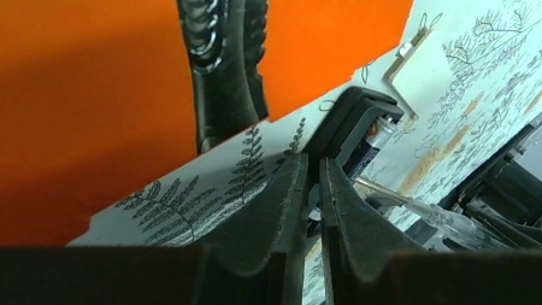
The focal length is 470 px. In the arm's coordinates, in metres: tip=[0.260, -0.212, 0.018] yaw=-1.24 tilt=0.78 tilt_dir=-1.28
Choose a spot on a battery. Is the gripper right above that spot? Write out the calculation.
Battery: at (381, 132)
Going straight down, the gripper lands at: (308, 162)
Error right in the image ≈ 0.024 m
Error up in the image ≈ 0.002 m
Image right, in the arm's axes = (cos(yaw), sin(yaw)) = (cos(-1.24), sin(-1.24)) = (0.325, -0.946)
Image up, in the arm's axes = (-sin(yaw), cos(yaw)) = (0.946, 0.325)
Move = error right × image right + error up × image up = 0.024 × (0.325, -0.946) + 0.002 × (0.946, 0.325) = (0.010, -0.022) m
Goal = tip + move = (0.260, -0.212) + (0.010, -0.022) = (0.270, -0.234) m
Distance to move = √(0.010² + (-0.022)²) = 0.024 m
Lined up (within 0.02 m)? 0.024 ≥ 0.02, so no
